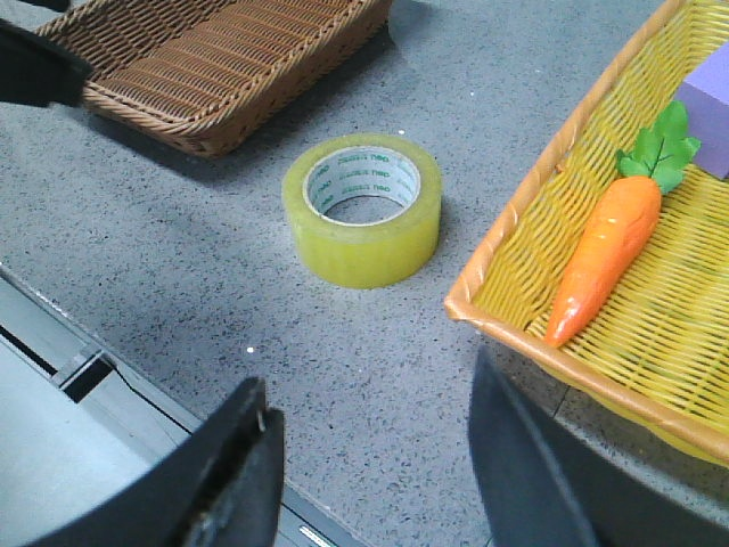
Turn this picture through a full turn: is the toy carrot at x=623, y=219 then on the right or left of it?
right
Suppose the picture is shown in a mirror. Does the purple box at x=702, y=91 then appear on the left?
yes
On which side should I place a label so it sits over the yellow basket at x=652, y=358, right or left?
right
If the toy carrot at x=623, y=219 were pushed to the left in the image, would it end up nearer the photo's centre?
yes
